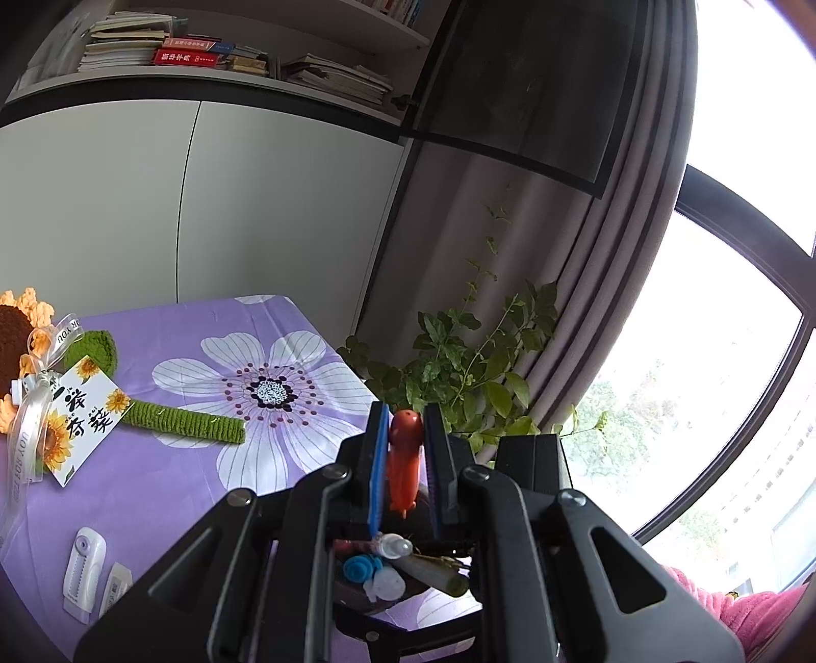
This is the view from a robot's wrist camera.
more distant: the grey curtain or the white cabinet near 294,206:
The grey curtain
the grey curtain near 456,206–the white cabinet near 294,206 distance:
38.7 cm
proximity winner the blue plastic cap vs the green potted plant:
The blue plastic cap
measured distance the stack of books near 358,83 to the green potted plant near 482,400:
86.4 cm
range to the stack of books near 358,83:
62.1 cm
